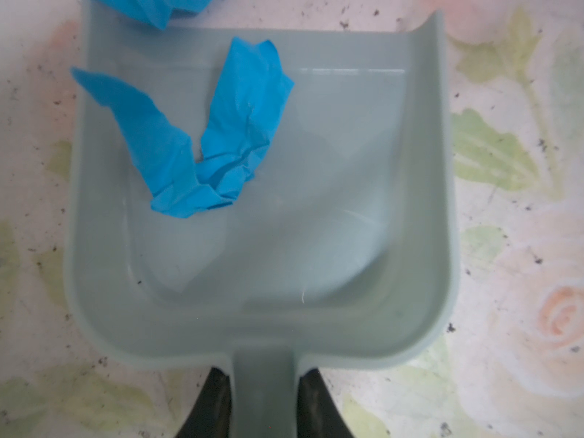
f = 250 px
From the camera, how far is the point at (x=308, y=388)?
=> Approximately 0.066 metres.
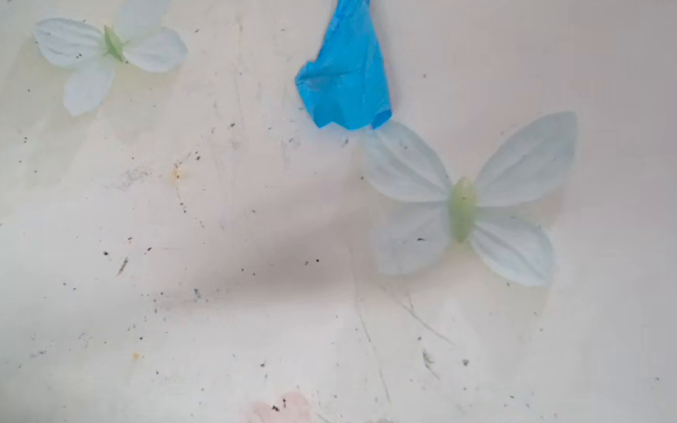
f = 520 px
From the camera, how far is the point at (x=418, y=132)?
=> Approximately 0.297 metres.
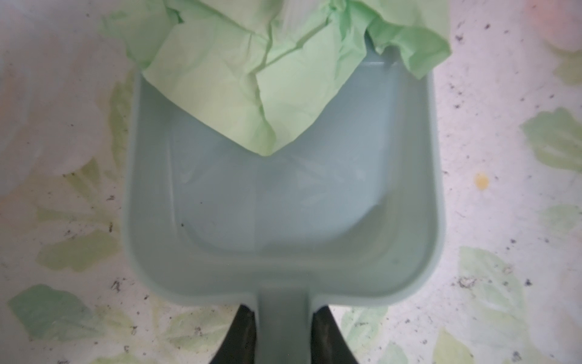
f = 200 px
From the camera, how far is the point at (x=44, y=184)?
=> Approximately 0.110 metres.
